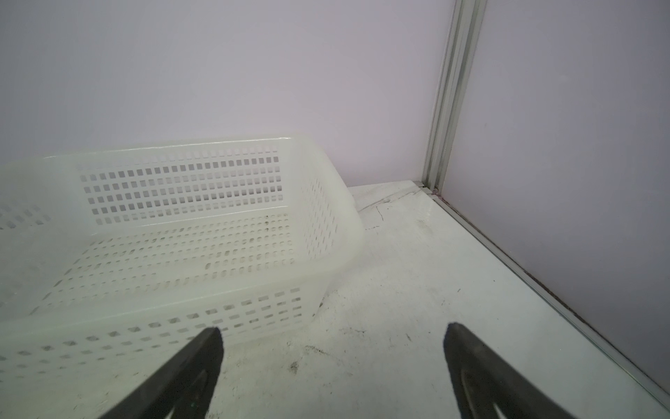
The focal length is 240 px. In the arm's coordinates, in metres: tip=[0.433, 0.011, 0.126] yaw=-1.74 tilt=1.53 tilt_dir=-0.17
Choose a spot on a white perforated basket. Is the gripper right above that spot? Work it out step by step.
White perforated basket: at (181, 145)
Where the gripper would land: below the picture
Offset right in the picture: about -0.194 m
Offset up in the picture: about 0.253 m
Picture right, in the arm's axes = (cos(yaw), sin(yaw)) = (cos(-1.74), sin(-1.74)) = (-0.168, -0.986)
Picture up, in the arm's axes = (-sin(yaw), cos(yaw)) = (0.986, -0.168)
Move = offset right * picture right + offset up * picture up = -0.194 * (-0.168, -0.986) + 0.253 * (0.986, -0.168) = (0.282, 0.149) m
Target = tip + move = (0.433, 0.011) + (0.282, 0.149) = (0.715, 0.160) m
Length of the move = sqrt(0.282^2 + 0.149^2) = 0.319 m
Lined up (within 0.02 m)? 0.319 >= 0.02, so no
